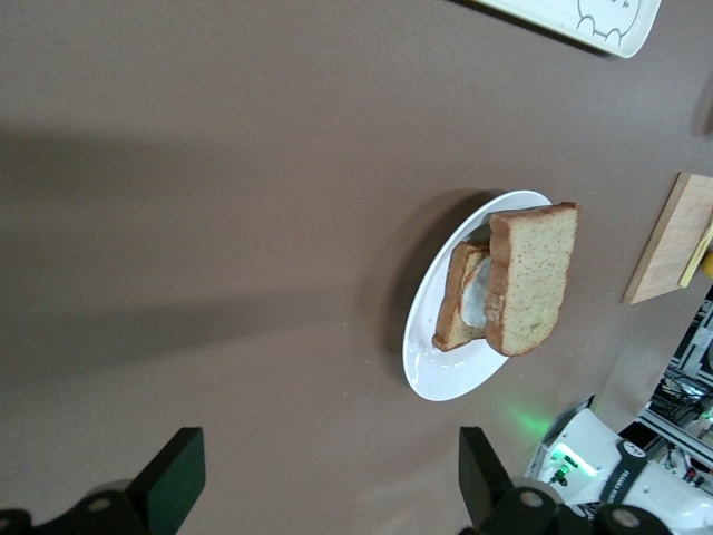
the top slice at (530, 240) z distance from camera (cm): 37.1
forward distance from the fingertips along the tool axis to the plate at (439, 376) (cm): 27.0
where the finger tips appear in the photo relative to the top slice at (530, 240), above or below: below
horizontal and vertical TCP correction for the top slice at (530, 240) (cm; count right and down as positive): +15.7, -7.2
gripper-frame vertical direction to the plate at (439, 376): down
